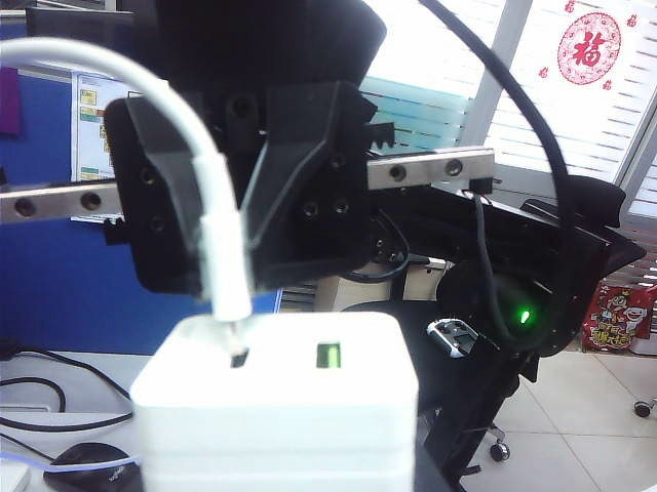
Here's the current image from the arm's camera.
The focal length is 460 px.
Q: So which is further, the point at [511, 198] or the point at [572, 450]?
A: point at [511, 198]
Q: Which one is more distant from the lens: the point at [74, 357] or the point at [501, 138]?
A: point at [501, 138]
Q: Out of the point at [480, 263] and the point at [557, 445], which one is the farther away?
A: point at [557, 445]
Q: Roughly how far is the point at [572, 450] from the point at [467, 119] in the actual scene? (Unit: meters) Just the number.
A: 1.3
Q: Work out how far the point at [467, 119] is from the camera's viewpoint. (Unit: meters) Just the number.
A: 1.9
